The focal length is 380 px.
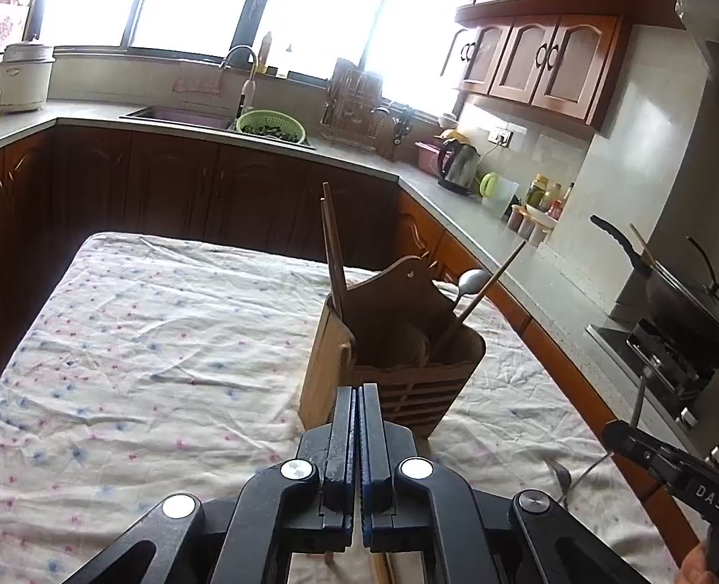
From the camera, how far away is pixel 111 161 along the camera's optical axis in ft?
3.828

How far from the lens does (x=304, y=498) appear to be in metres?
0.077

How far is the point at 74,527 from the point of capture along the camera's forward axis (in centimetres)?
18.6

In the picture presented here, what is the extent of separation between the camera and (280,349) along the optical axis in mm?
462

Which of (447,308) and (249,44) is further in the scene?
(249,44)

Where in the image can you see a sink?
(198, 116)

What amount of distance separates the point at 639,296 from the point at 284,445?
99.3 cm

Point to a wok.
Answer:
[685, 318]

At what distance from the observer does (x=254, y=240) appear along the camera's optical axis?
1.519 metres

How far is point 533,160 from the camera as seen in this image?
1524mm

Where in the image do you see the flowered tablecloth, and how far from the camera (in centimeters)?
(154, 361), 36.8 centimeters

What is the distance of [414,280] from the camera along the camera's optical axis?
0.355 m

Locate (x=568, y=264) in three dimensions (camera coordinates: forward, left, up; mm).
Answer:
(1037, -640, 86)

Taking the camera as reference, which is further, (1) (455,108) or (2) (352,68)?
(1) (455,108)

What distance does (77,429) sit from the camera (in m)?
0.258

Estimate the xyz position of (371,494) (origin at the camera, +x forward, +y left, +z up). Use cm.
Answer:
(7.7, -0.3, -4.6)

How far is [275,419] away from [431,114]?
7.028 ft

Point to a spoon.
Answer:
[470,281]

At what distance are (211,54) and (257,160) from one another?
3.154 ft

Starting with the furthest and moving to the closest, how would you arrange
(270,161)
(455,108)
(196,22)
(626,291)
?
(455,108)
(196,22)
(270,161)
(626,291)

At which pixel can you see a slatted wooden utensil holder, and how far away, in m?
(402, 380), 0.323 m

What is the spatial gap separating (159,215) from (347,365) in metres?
1.370

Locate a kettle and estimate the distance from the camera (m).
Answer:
(460, 165), 1.596 m
